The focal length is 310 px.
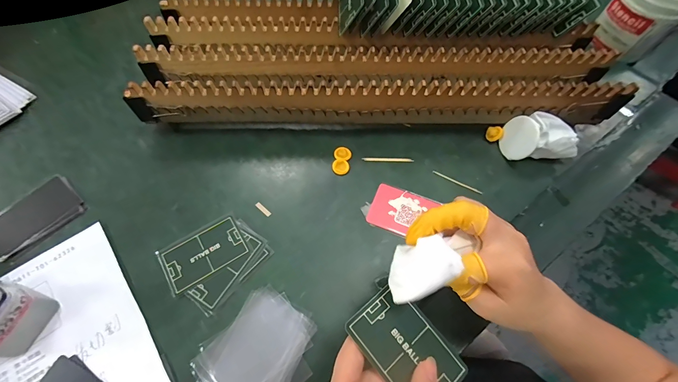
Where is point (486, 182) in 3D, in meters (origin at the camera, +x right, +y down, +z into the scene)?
(0.182, -0.011, 0.382)

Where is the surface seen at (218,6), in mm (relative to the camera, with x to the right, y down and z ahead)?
(-165, -252, 422)

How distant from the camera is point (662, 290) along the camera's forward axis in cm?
107.6

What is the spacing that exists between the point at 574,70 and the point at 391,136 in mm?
244

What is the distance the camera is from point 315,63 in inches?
14.98

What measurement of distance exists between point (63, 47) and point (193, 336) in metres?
0.49

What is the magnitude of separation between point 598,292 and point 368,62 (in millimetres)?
1195

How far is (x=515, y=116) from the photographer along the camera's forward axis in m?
0.38

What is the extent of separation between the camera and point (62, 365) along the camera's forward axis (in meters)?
0.28

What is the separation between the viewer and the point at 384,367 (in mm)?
221

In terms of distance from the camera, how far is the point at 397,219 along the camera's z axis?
1.167 feet

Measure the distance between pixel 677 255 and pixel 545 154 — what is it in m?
1.27

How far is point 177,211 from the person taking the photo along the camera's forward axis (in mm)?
352

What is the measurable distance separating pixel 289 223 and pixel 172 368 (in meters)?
0.17

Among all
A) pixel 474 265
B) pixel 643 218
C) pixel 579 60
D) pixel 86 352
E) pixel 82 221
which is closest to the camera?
pixel 474 265

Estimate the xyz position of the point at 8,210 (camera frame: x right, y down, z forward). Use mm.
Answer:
(-373, 22, 349)

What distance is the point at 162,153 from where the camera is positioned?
1.268 feet

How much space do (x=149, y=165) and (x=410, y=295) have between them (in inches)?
13.56

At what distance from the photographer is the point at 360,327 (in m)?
0.23

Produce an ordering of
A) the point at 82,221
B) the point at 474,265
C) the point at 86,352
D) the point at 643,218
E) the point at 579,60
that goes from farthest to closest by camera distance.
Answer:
the point at 643,218 > the point at 579,60 > the point at 82,221 > the point at 86,352 > the point at 474,265

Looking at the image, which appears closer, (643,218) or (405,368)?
(405,368)

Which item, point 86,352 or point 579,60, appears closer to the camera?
point 86,352

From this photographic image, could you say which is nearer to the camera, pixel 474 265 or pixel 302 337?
pixel 474 265
